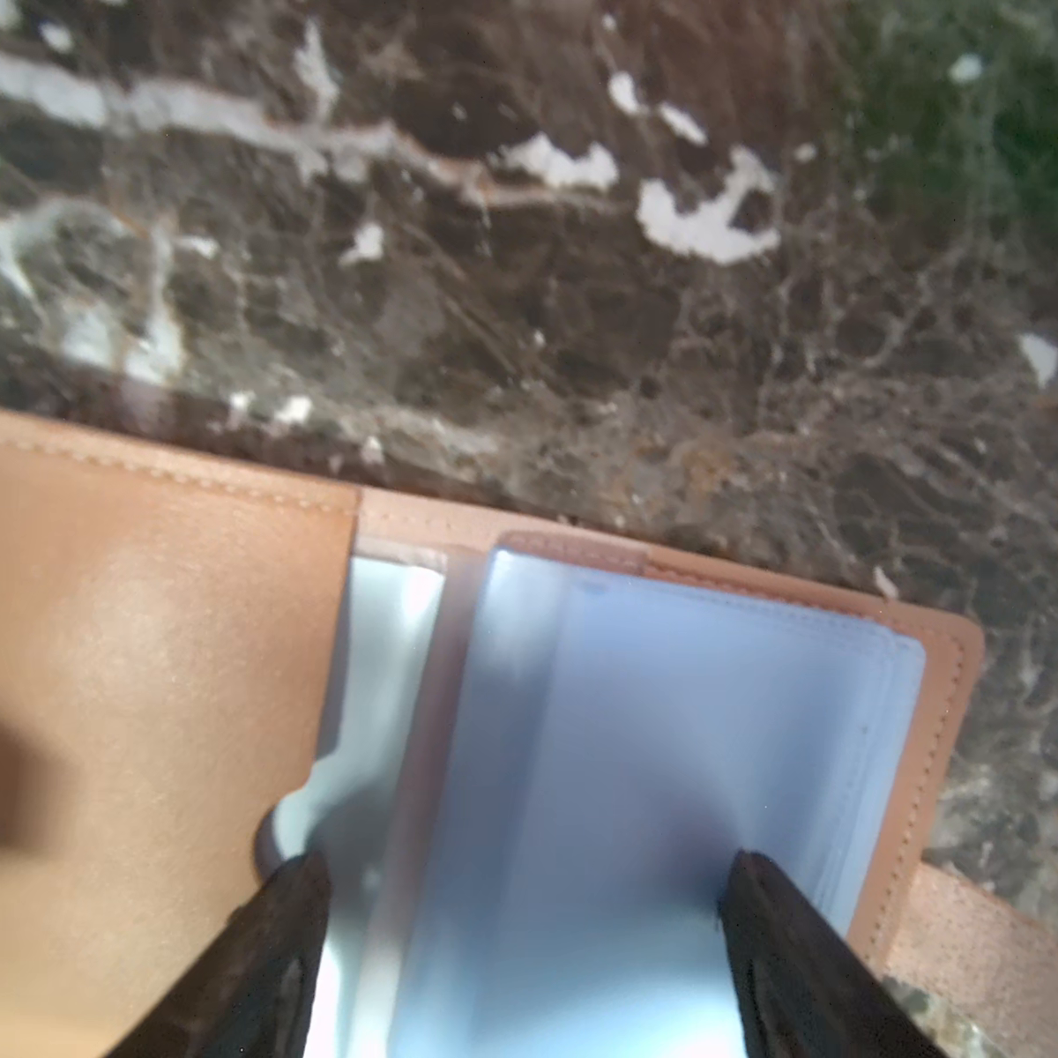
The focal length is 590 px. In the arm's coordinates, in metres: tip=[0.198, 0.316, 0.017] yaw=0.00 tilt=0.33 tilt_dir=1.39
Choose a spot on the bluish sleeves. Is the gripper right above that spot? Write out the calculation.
Bluish sleeves: at (672, 716)
Where the gripper would land: (522, 875)
Gap right in the image: about 0.024 m
Gap up in the image: about 0.026 m
Image right, in the arm's axes = (cos(yaw), sin(yaw)) = (cos(0.00), sin(0.00)) = (1.000, 0.000)
Image up, in the arm's axes = (-sin(yaw), cos(yaw)) = (0.000, 1.000)
Move = gap right * image right + gap up * image up = 0.024 * (1.000, 0.000) + 0.026 * (0.000, 1.000) = (0.024, 0.026) m
Goal = tip + move = (0.198, 0.316) + (0.024, 0.026) = (0.222, 0.342) m
Length of the move = sqrt(0.024^2 + 0.026^2) = 0.035 m
Lined up (within 0.02 m)? 0.035 >= 0.02, so no
